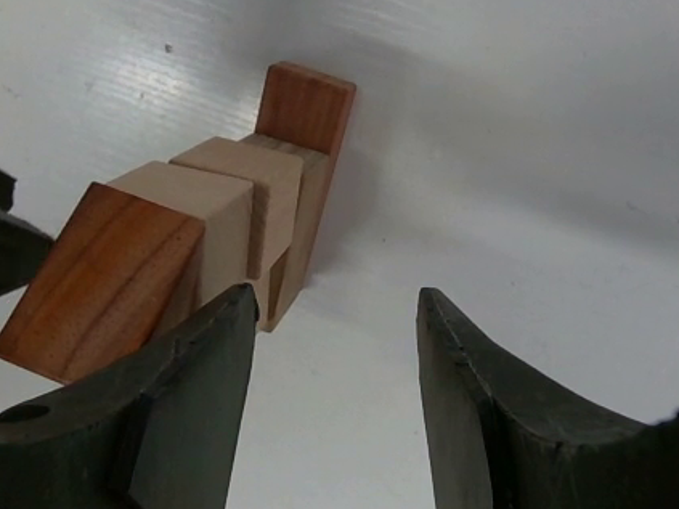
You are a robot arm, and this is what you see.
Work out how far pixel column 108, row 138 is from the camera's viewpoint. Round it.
roughly 26 centimetres

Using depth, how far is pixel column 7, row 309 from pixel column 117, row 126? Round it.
roughly 12 centimetres

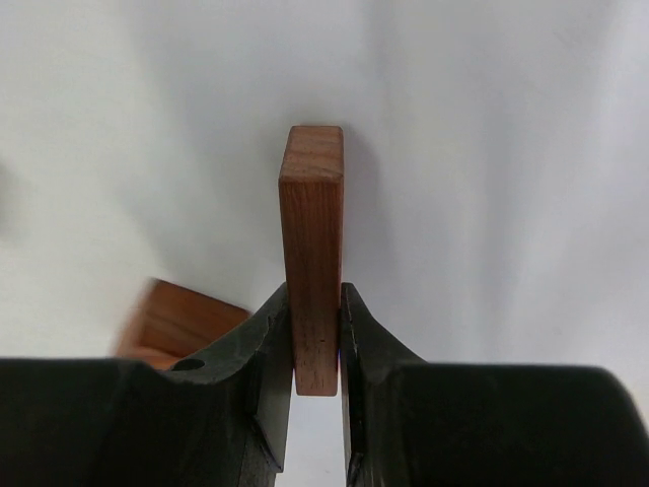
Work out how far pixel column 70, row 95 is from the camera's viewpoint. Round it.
roughly 10 centimetres

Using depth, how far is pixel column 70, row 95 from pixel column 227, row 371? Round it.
roughly 9 centimetres

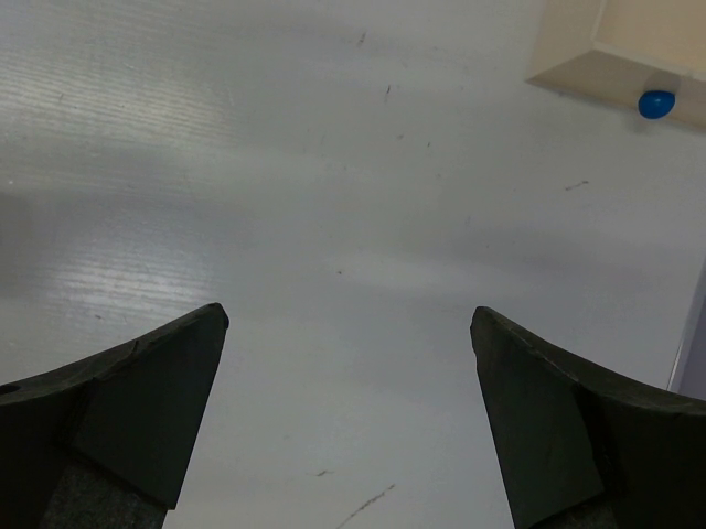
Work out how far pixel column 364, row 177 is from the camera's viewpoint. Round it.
roughly 29 centimetres

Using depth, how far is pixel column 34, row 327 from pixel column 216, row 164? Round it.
roughly 16 centimetres

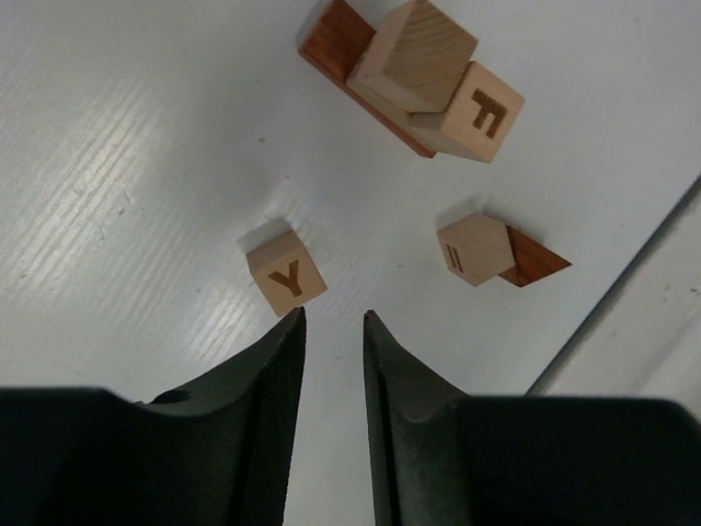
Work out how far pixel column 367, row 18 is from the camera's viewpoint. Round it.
roughly 22 centimetres

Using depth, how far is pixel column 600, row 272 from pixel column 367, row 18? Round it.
roughly 25 centimetres

